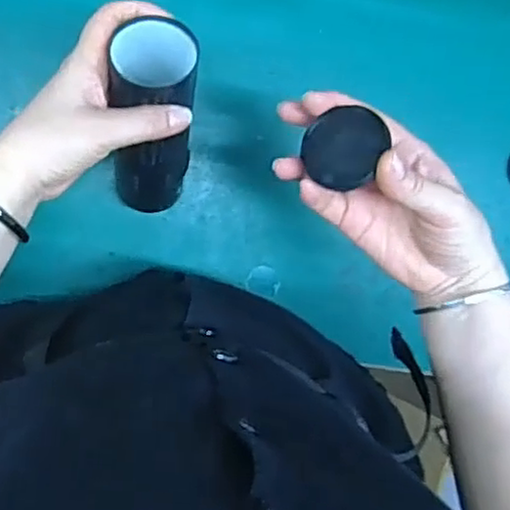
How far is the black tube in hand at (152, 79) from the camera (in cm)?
47.0
